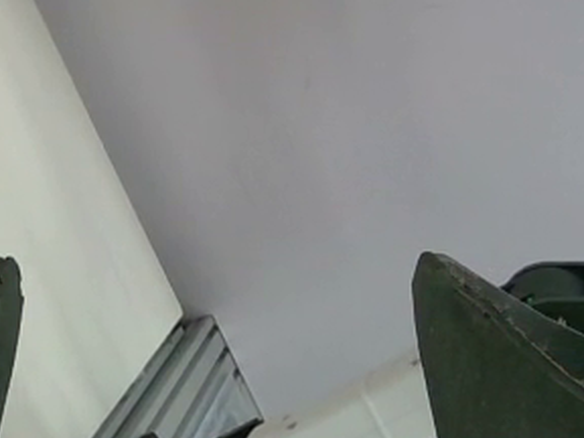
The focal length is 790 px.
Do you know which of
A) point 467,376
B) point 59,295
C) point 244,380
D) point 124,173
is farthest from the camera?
point 244,380

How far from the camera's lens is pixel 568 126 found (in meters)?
0.771

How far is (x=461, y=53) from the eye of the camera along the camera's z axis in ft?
2.499

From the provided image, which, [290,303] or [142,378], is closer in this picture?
[142,378]

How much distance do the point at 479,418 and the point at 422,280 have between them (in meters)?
0.036

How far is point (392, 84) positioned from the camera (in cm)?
78.5

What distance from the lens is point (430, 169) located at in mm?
810

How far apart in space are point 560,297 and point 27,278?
403 millimetres

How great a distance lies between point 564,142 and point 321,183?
0.238m

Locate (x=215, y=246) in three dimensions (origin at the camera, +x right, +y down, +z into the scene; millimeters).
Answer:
(-86, 30, 888)

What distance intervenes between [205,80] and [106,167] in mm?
137

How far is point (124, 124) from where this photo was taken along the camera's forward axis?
834 millimetres

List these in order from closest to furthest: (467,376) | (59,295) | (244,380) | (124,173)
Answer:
(467,376) < (59,295) < (124,173) < (244,380)

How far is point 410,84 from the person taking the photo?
0.781 metres

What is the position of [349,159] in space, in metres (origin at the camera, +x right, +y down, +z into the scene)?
(0.058, -0.062, 0.821)

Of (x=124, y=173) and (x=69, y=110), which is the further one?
(x=124, y=173)

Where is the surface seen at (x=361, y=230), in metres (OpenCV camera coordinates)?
(0.072, 0.011, 0.848)

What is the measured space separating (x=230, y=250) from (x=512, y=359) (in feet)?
2.598

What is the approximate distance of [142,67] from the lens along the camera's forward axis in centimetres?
82.4

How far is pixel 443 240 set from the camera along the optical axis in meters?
0.835

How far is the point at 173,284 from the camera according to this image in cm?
89.6

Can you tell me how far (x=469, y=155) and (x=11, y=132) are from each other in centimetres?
43.8

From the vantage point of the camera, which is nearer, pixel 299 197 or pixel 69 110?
pixel 69 110
